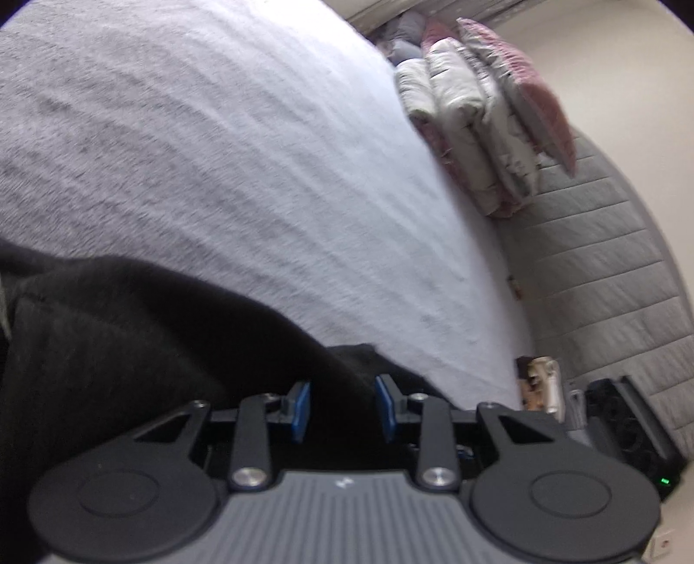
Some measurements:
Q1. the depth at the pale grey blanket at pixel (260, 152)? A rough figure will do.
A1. 24 centimeters

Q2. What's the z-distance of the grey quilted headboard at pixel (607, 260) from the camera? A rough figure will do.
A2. 82 centimeters

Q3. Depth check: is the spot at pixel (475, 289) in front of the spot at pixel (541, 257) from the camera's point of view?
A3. yes

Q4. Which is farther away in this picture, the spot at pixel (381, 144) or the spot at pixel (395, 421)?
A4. the spot at pixel (381, 144)

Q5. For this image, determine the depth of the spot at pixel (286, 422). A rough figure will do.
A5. 9 centimeters

